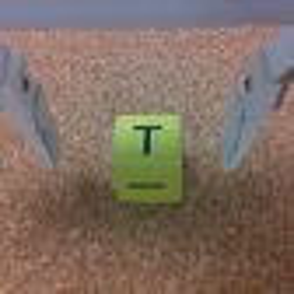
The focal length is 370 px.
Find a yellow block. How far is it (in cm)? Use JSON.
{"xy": [152, 159], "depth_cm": 17.2}
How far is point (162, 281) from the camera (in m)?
0.175
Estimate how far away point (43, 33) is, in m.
0.320
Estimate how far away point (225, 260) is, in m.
0.181
